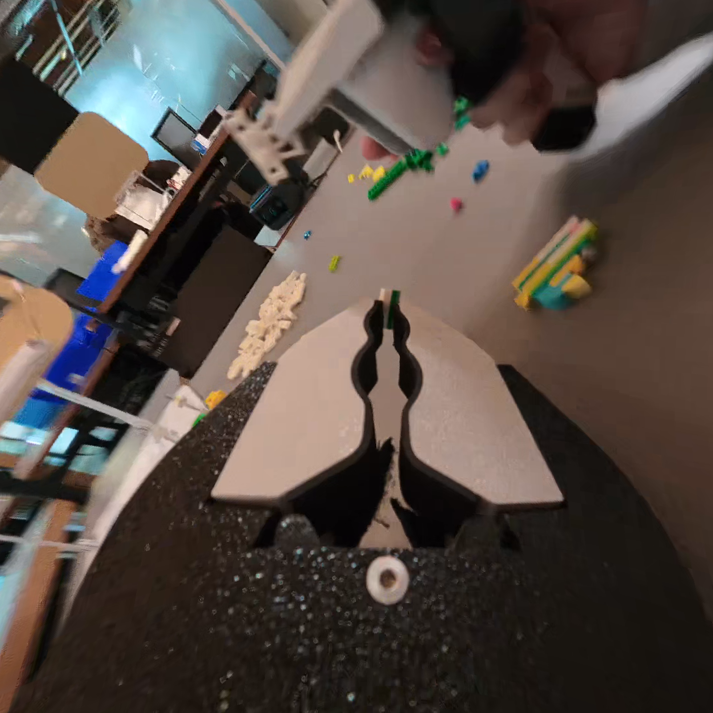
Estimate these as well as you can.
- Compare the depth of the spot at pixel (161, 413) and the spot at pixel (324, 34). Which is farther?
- The spot at pixel (161, 413).
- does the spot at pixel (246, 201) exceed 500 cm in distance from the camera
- No.
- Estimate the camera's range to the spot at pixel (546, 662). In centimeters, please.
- 4.4 cm.
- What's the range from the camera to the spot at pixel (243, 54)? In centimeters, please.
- 336.2 cm.
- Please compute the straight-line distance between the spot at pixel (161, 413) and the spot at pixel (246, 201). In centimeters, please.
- 258.2 cm.
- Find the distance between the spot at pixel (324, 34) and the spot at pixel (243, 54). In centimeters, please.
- 445.0 cm.
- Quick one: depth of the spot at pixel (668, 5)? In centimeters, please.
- 11.5 cm.
